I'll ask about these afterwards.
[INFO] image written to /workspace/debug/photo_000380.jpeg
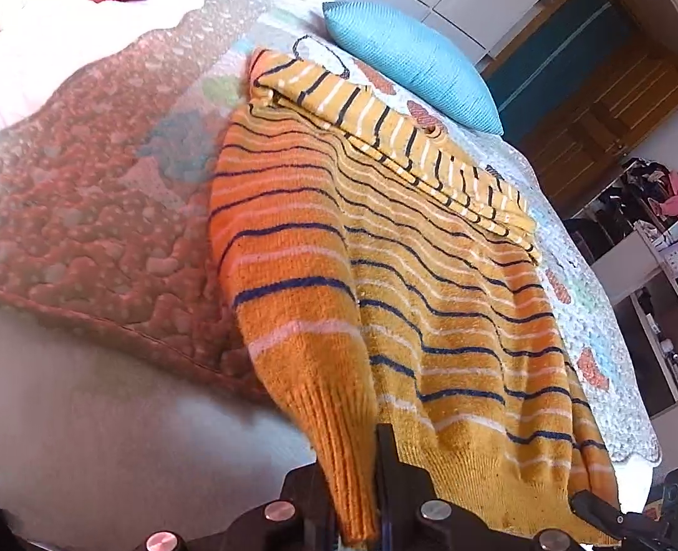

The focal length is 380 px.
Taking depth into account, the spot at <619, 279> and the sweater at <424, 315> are 185 cm apart.
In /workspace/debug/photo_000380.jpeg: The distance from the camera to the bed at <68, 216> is 16 cm.
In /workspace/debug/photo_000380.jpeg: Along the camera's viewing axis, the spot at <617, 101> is 222 cm out.
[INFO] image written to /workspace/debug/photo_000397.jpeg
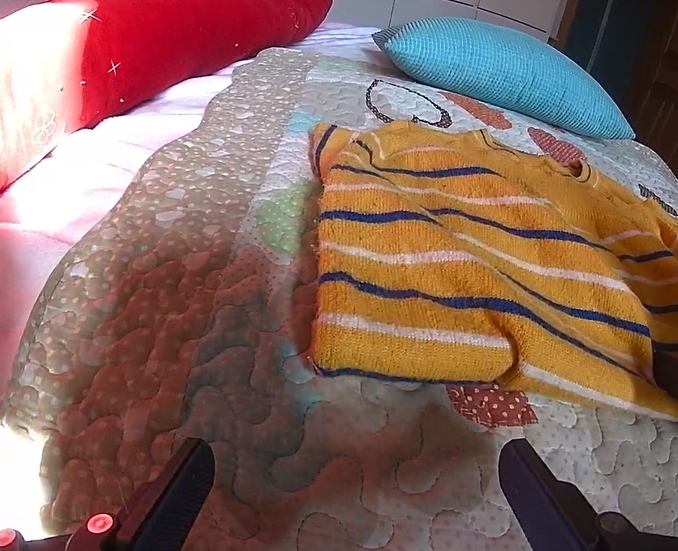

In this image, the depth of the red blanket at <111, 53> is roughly 29 cm.
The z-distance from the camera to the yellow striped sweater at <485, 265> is 15 cm.
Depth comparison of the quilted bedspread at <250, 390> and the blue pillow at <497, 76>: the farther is the blue pillow.
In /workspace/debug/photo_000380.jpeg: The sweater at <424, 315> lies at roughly 25 cm from the camera.
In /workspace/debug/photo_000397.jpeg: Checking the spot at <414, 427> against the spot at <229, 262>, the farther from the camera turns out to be the spot at <229, 262>.
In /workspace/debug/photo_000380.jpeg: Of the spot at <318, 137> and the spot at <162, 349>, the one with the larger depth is the spot at <318, 137>.
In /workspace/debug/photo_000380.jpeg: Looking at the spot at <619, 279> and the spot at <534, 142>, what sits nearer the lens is the spot at <619, 279>.
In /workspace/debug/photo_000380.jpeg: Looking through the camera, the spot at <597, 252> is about 200 cm away.
